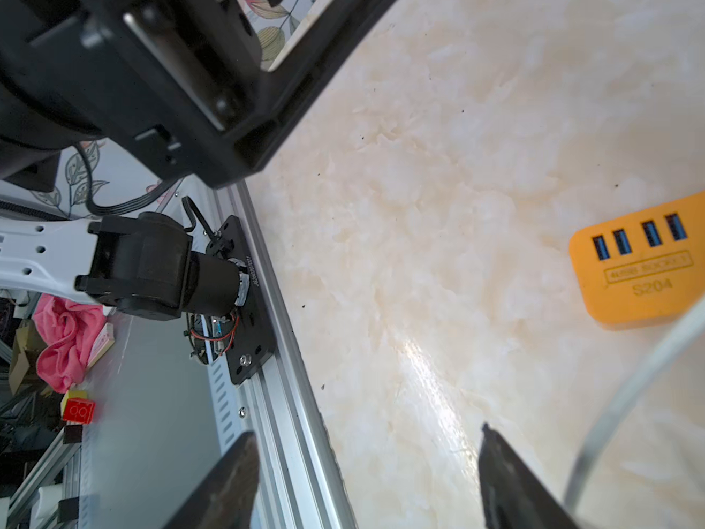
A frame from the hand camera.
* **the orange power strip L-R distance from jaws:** right 5.2 in
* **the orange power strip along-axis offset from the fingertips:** 3.5 in
